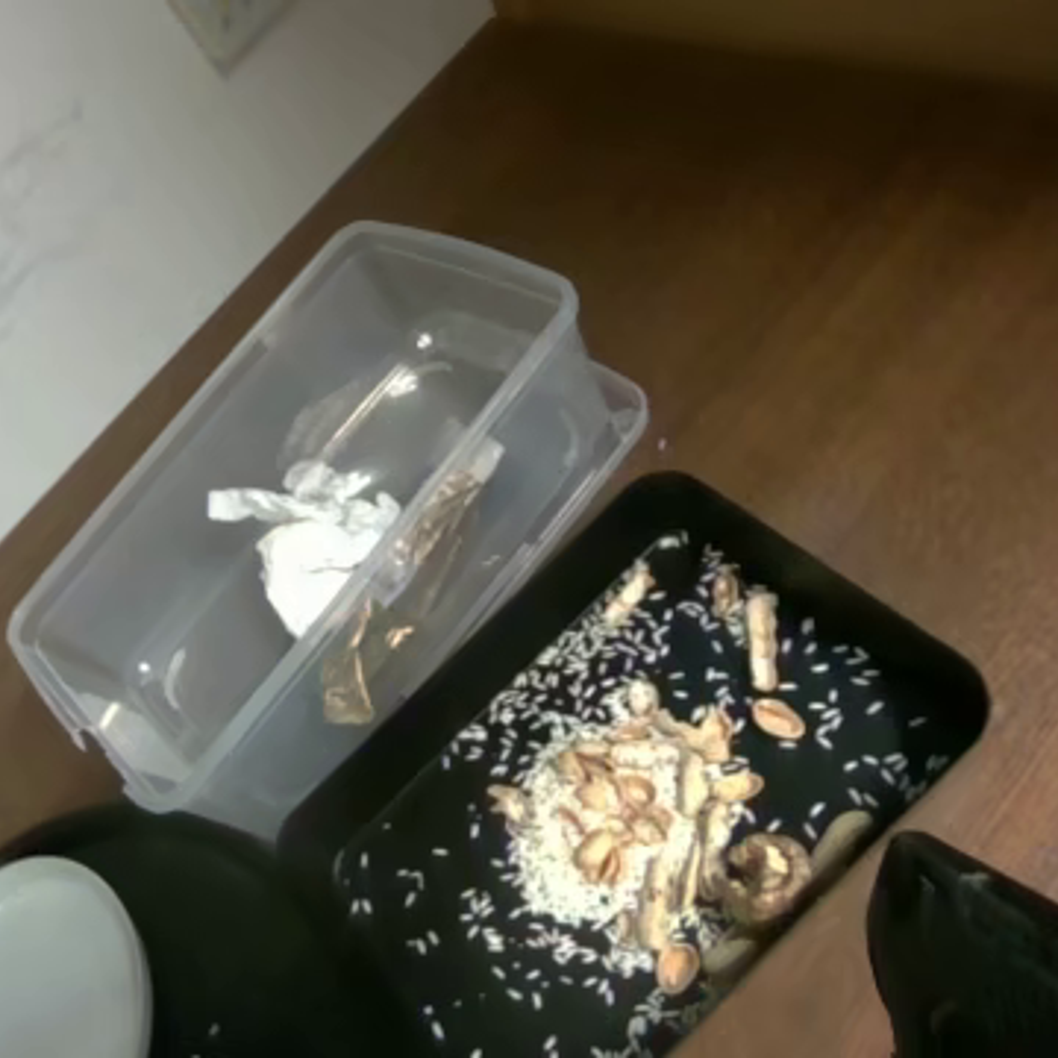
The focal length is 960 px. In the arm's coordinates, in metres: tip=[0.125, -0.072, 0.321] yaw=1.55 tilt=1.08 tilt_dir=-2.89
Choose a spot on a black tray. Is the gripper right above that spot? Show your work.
Black tray: pixel (395, 809)
Spot straight below the gripper: below the picture
Gap right in the picture ≈ -0.175 m
Gap up in the picture ≈ 0.122 m
Picture right, in the arm's axes = (cos(yaw), sin(yaw)) = (cos(1.55), sin(1.55)) = (0.021, 1.000)
Picture up, in the arm's axes = (-sin(yaw), cos(yaw)) = (-1.000, 0.021)
Move = gap right × picture right + gap up × picture up = -0.175 × (0.021, 1.000) + 0.122 × (-1.000, 0.021) = (-0.126, -0.172) m
Target = tip + move = (0.125, -0.072) + (-0.126, -0.172) = (-0.001, -0.244) m
Distance to move = √((-0.126)² + (-0.172)²) = 0.213 m
Lined up (within 0.02 m)? 0.213 ≥ 0.02, so no
